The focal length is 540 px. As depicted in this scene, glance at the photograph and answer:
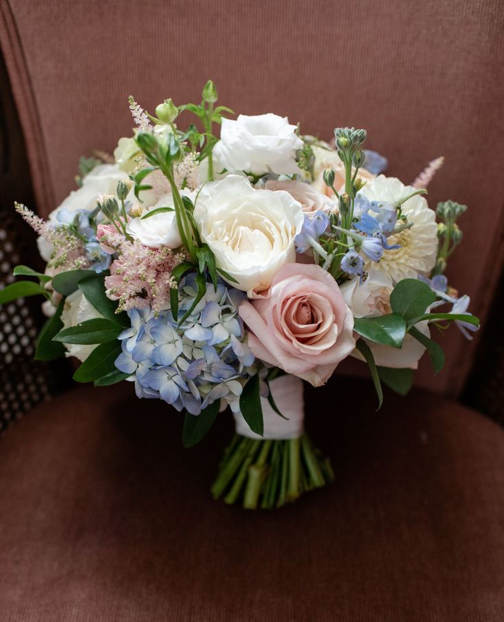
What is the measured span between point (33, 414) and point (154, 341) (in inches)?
17.1

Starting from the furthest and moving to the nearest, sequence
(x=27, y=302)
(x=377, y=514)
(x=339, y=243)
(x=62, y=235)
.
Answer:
1. (x=27, y=302)
2. (x=377, y=514)
3. (x=62, y=235)
4. (x=339, y=243)

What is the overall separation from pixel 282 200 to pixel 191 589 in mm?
444

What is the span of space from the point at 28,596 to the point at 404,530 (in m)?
0.45

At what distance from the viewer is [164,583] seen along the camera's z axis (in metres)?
0.62

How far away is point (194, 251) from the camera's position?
506 millimetres

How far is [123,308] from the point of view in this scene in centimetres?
51

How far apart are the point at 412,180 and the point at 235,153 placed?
344 mm

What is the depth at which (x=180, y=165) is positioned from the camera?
1.76 ft

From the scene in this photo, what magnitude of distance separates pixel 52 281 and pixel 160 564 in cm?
36

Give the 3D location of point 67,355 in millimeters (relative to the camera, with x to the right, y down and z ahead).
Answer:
(-215, 52, 628)

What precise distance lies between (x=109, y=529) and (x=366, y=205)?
19.8 inches

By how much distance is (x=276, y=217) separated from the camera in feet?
1.69

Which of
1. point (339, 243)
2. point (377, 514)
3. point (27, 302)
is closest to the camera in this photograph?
point (339, 243)

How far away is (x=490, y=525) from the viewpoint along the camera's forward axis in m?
0.68

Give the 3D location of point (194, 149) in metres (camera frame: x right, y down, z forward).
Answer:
(-0.06, -0.17, 0.56)

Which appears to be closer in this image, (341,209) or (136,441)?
(341,209)

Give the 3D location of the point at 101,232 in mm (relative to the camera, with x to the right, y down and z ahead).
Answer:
(-146, -77, 524)

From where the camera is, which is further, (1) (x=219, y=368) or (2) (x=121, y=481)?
(2) (x=121, y=481)

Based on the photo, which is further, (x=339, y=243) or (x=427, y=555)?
(x=427, y=555)

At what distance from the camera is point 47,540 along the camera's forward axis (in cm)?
67

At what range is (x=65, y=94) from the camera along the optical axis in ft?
2.53

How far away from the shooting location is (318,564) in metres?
0.64
